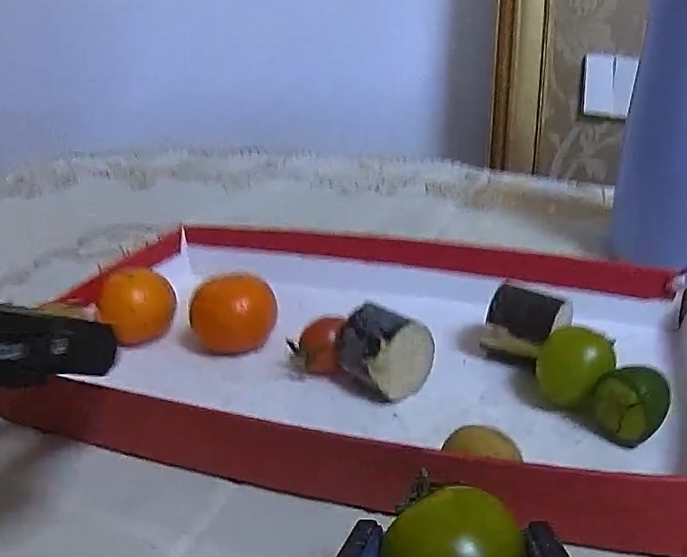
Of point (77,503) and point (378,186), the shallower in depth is point (77,503).
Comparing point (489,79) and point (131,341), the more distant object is point (489,79).
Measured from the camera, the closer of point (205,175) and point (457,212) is point (457,212).
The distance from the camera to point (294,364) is 321 mm.
